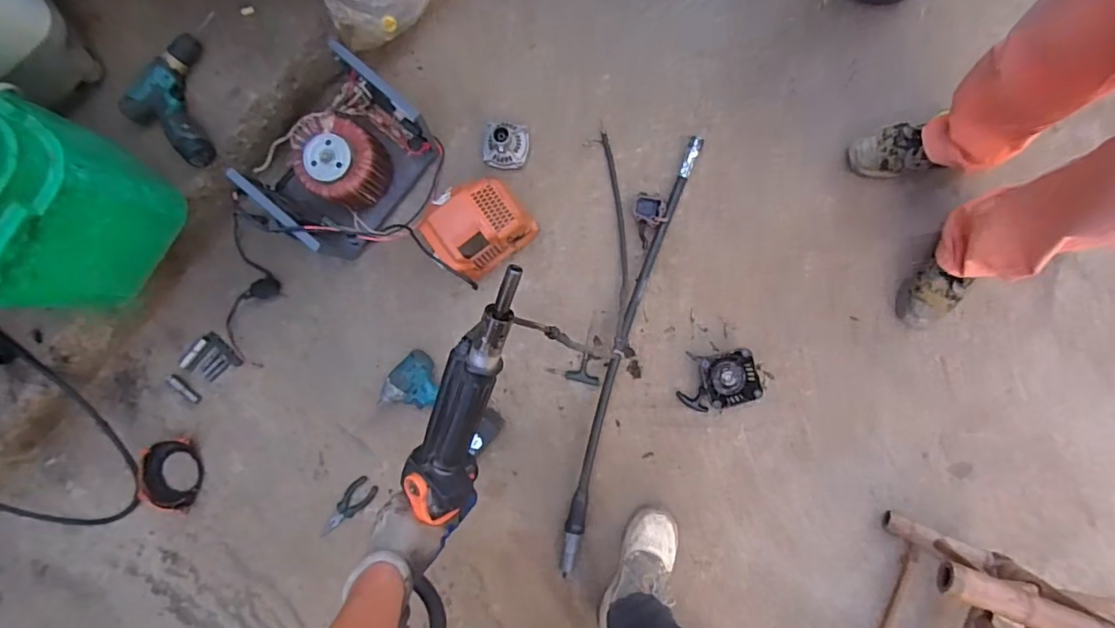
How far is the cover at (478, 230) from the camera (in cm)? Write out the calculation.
Opposite edges: (438, 258), (514, 196)
Real size across the line of sight ~ 19.2 cm
Size in the image = sqrt((514 - 438)**2 + (258 - 196)**2) = 98 px
Focal length ~ 530 px
Distance = focal length * real size / size in the image = 530 * 19.2 / 98 = 103.8 cm
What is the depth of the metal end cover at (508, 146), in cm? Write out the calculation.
Opposite edges: (505, 122), (505, 170)
Real size across the line of sight ~ 9.6 cm
Size in the image = 170 - 122 = 48 px
Distance = focal length * real size / size in the image = 530 * 9.6 / 48 = 106.0 cm
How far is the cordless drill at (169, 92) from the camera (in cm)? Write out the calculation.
Opposite edges: (126, 90), (215, 157)
Real size across the line of sight ~ 20.6 cm
Size in the image = sqrt((215 - 126)**2 + (157 - 90)**2) = 111 px
Distance = focal length * real size / size in the image = 530 * 20.6 / 111 = 98.4 cm
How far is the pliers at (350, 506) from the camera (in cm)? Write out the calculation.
Opposite edges: (323, 536), (374, 485)
Real size across the line of sight ~ 15.4 cm
Size in the image = sqrt((374 - 323)**2 + (536 - 485)**2) = 72 px
Distance = focal length * real size / size in the image = 530 * 15.4 / 72 = 113.4 cm
